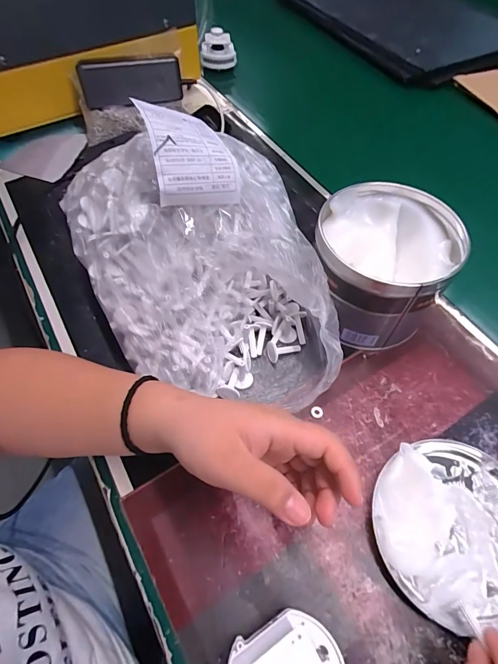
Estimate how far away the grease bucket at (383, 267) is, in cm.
36.2
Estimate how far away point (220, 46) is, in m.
0.664
